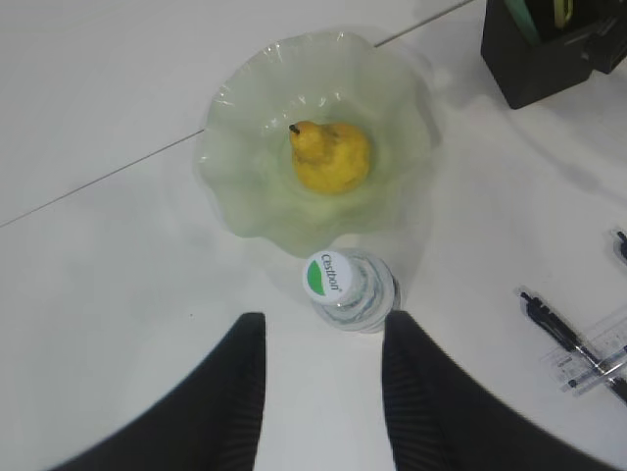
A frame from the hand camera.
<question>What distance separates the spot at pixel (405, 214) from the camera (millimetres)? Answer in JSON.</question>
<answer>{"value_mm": 454}</answer>
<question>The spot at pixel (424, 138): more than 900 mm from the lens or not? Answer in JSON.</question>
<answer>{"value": false}</answer>
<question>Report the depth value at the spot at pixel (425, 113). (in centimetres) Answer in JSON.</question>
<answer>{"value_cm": 47.5}</answer>
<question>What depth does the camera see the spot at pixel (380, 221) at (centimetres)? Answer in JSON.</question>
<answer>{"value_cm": 43.0}</answer>
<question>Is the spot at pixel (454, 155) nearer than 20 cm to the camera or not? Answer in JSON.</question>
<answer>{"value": false}</answer>
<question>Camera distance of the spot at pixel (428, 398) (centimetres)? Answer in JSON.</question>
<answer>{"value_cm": 8.1}</answer>
